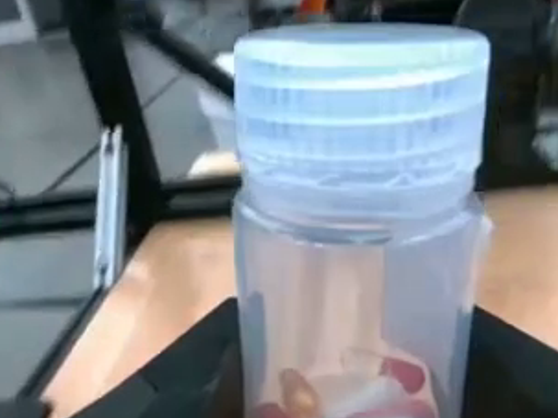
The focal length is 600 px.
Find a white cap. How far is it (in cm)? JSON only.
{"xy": [358, 94], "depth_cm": 5.9}
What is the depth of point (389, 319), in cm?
7.3
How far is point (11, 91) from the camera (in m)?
4.766
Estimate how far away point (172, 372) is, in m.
0.073
